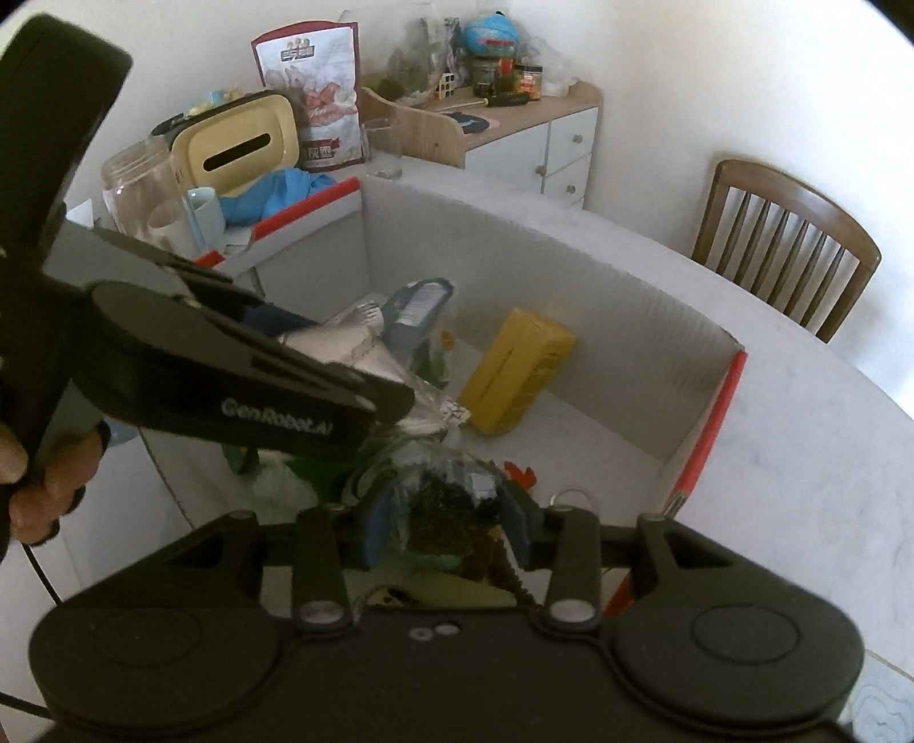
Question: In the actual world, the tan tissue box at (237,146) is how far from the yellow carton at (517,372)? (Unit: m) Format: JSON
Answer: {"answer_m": 0.462}

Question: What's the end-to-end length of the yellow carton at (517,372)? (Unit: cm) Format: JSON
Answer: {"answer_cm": 7.3}

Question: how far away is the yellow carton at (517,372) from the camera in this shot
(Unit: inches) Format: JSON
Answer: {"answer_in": 8.9}

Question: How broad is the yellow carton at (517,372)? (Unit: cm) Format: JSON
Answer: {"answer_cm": 3.7}

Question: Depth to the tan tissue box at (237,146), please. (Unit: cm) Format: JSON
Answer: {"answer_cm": 41.8}

